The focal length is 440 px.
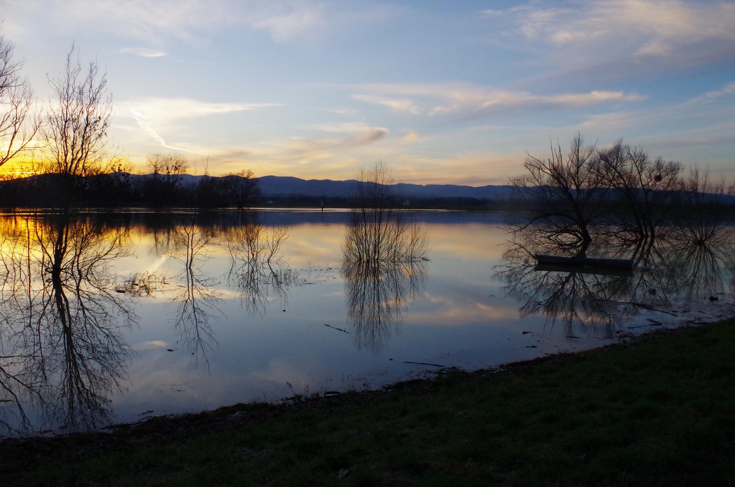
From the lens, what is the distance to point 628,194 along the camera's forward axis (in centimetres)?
3834

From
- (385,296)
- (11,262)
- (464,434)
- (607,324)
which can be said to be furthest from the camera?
(11,262)

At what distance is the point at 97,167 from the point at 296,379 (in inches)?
590

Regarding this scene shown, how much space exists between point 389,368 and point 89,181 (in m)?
16.1

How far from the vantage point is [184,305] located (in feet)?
44.5

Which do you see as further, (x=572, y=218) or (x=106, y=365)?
(x=572, y=218)

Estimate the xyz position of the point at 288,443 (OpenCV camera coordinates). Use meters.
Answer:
(-0.90, 2.27, 5.03)

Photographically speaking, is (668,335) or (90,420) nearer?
(90,420)

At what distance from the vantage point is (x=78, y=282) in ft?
55.1

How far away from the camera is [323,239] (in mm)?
33188

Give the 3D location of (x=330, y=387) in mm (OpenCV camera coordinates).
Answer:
(-625, 2467, 7598)

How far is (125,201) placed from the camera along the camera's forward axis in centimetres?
7569

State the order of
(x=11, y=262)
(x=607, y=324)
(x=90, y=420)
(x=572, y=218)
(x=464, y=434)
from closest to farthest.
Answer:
1. (x=464, y=434)
2. (x=90, y=420)
3. (x=607, y=324)
4. (x=11, y=262)
5. (x=572, y=218)

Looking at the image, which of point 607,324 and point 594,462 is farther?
point 607,324

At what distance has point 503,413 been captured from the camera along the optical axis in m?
5.52

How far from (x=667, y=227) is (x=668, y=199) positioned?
6.94 meters

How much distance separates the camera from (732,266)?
23641 mm

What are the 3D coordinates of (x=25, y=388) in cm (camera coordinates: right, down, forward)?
(-572, 242, 743)

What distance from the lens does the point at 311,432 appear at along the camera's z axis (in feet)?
17.9

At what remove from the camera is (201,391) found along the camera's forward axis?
24.4ft

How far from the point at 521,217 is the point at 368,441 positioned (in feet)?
183

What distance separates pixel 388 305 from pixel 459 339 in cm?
378

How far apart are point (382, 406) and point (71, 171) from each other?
16605mm
